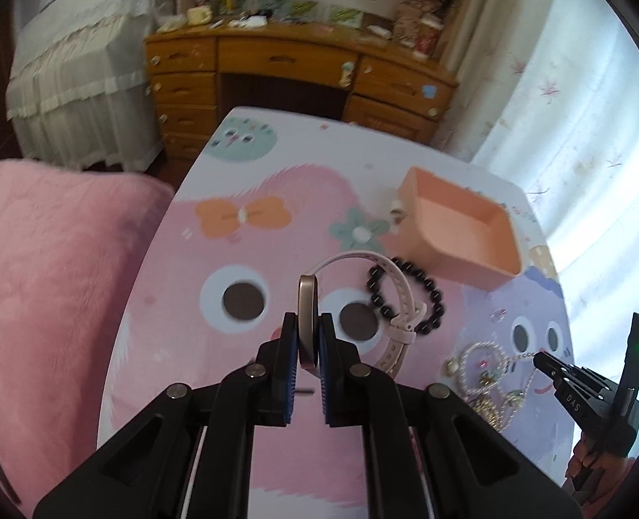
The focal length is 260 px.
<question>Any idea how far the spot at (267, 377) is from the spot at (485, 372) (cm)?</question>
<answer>31.5 cm</answer>
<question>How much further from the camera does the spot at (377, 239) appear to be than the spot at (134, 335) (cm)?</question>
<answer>12.0 cm</answer>
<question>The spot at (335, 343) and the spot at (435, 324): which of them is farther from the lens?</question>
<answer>The spot at (435, 324)</answer>
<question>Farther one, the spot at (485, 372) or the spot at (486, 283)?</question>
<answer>The spot at (486, 283)</answer>
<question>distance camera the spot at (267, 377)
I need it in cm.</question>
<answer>7.1 cm</answer>
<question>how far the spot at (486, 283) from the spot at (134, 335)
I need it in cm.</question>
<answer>43.7 cm</answer>
